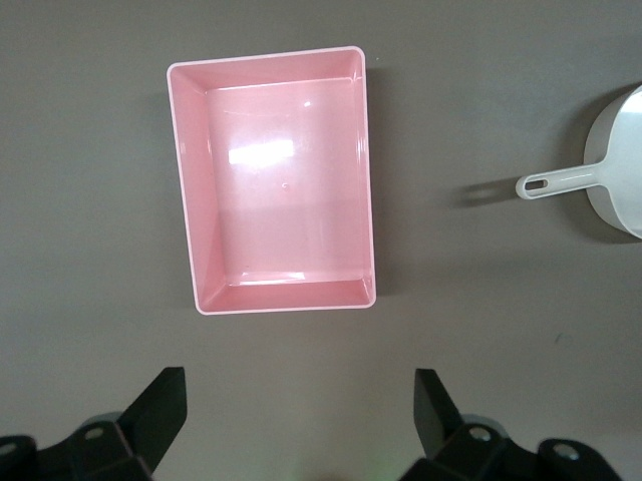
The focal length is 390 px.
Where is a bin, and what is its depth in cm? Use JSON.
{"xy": [281, 180], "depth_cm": 58.2}
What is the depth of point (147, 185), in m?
0.59
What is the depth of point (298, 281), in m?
0.60
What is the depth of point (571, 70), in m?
0.54
